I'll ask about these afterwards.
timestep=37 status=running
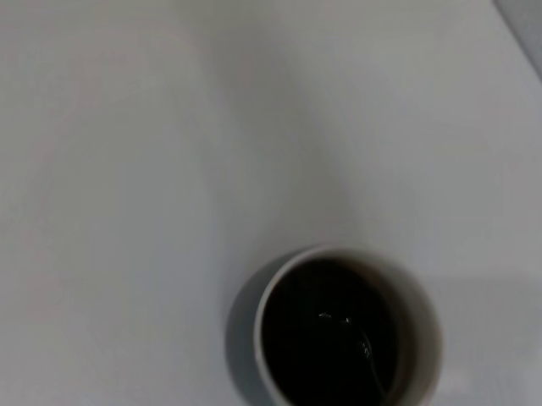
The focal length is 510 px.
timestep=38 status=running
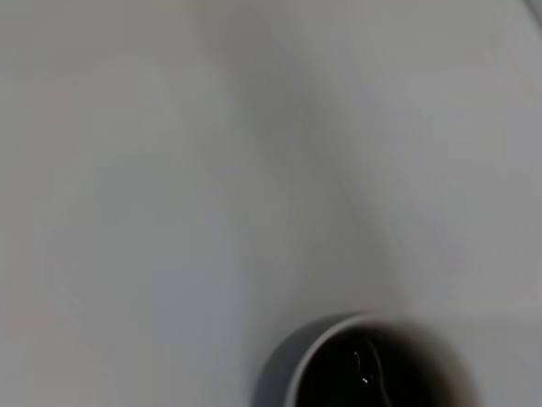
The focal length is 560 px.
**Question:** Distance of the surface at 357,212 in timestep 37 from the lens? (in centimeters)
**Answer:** 31.5 cm.

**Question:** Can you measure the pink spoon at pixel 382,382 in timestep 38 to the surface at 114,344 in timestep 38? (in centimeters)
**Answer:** 14.1 cm.

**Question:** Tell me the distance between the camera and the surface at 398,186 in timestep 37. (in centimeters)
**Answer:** 32.6 cm.

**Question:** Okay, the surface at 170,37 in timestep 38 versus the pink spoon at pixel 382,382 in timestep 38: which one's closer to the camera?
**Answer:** The pink spoon at pixel 382,382 in timestep 38.

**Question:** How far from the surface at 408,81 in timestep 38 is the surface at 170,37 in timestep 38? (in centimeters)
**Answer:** 15.5 cm.

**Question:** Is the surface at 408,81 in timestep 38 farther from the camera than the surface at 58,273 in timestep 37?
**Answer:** Yes.

